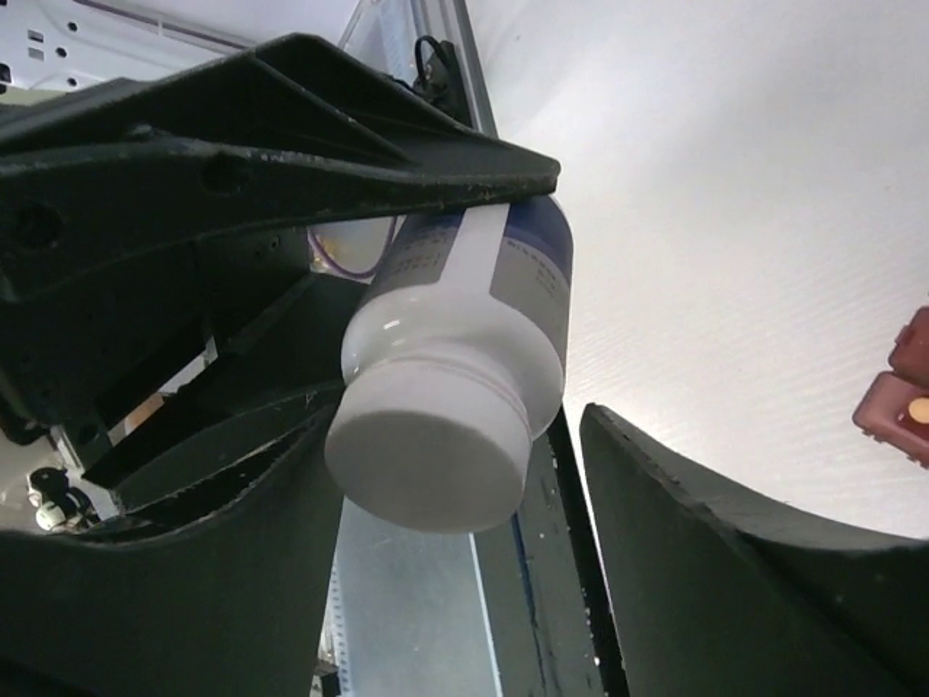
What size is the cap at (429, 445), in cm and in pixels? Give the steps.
True span ≈ 3.6 cm
Edge pixels: (331, 425), (525, 466)
Span in the image = √((525 - 331)² + (466 - 425)²) = 198 px
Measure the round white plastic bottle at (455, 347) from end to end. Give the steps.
True span ≈ 7.4 cm
Edge pixels: (424, 530), (480, 208)
Span in the image = √((480 - 424)² + (530 - 208)²) = 327 px
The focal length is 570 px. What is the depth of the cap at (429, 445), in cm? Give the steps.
Depth = focal length × true span / span in the image = 570 × 3.6 / 198 = 10.4 cm
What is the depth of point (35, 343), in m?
0.111
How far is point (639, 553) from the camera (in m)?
0.101
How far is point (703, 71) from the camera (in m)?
0.324
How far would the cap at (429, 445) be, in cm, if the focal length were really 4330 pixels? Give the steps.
Depth = focal length × true span / span in the image = 4330 × 3.6 / 198 = 78.7 cm
